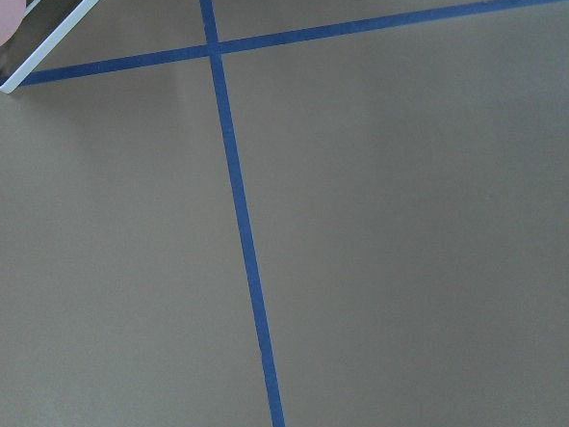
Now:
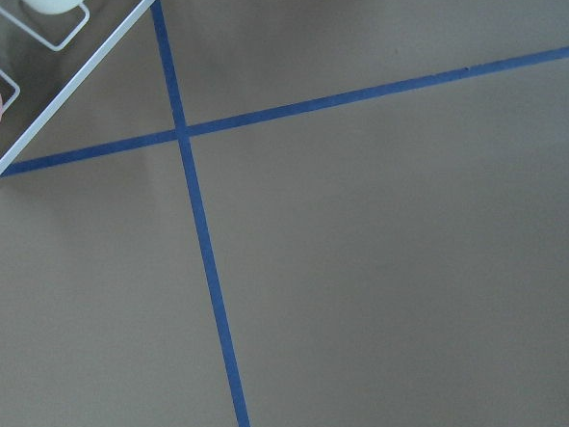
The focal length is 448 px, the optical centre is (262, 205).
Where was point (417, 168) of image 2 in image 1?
[462, 100]
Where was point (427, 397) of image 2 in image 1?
[458, 340]
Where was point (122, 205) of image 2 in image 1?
[148, 123]
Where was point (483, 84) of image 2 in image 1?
[537, 14]
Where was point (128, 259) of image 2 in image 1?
[152, 181]
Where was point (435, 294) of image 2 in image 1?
[473, 234]
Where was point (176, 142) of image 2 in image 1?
[207, 58]
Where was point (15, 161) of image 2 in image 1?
[37, 69]
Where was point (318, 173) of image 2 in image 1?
[356, 99]
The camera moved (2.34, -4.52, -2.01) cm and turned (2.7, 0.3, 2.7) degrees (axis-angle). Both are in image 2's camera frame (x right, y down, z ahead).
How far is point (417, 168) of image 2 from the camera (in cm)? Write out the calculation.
Same point in image 1: (462, 100)
Lens distortion: small
With the camera's turn undone = (462, 100) rotated by (-2.7, -0.3, -2.7) degrees = (453, 113)
Disparity in y = 113 - 168 = -55 px
Pixels from centre = 113 - 205 = -92 px
Depth = (focal length * move down - pixels from centre * move ahead) / disparity = (448 * (-4.52) - (-92) * (-2.01)) / (-55) = (-2024.96 - 184.92) / (-55) = -2209.88 / (-55) = 40.2 cm
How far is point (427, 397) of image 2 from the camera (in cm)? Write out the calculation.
Same point in image 1: (458, 340)
Lens distortion: small
With the camera's turn undone = (458, 340) rotated by (-2.7, -0.3, -2.7) degrees = (465, 354)
Disparity in y = 354 - 397 = -43 px
Pixels from centre = 354 - 205 = 149 px
Depth = (focal length * move down - pixels from centre * move ahead) / disparity = (448 * (-4.52) - 149 * (-2.01)) / (-43) = (-2024.96 - (-299.49)) / (-43) = -1725.47 / (-43) = 40.1 cm
